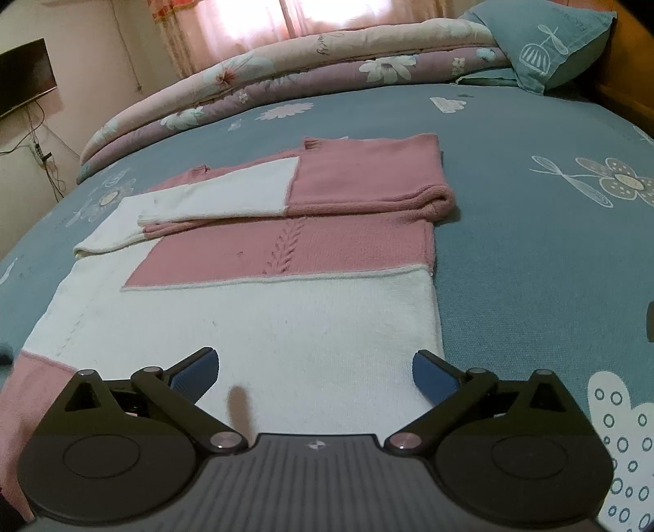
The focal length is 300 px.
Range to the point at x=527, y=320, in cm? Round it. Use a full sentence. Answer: The distance from the camera to the point at x=527, y=320 is 14cm.
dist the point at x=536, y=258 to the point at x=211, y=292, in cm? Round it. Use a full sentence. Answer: The distance from the point at x=536, y=258 to the point at x=211, y=292 is 24cm.
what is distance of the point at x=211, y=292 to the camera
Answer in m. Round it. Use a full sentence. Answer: From the viewpoint of this photo, the point at x=211, y=292 is 0.22m away.
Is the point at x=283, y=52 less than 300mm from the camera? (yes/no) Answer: no
